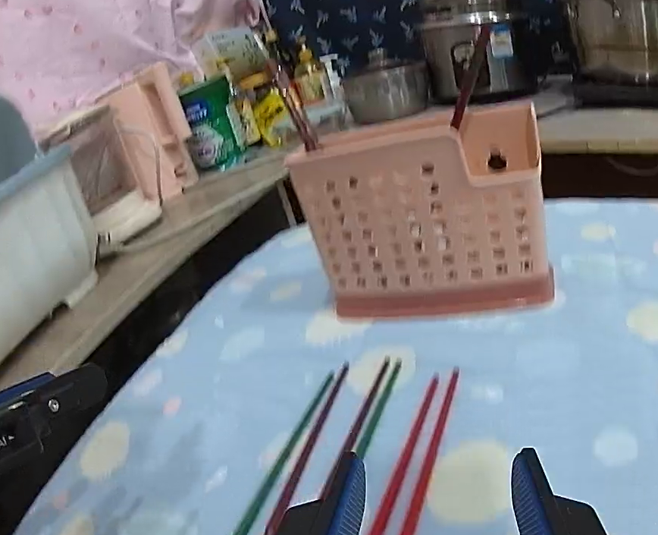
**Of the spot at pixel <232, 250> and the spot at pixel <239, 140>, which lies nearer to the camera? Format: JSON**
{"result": "spot at pixel <232, 250>"}

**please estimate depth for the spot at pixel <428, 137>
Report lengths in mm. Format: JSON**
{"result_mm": 302}

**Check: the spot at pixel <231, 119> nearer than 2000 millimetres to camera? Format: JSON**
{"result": true}

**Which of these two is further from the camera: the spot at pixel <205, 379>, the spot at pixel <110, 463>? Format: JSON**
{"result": "spot at pixel <205, 379>"}

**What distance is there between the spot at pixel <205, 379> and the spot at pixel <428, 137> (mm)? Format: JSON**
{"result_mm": 274}

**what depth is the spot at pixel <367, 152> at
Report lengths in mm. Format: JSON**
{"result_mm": 325}

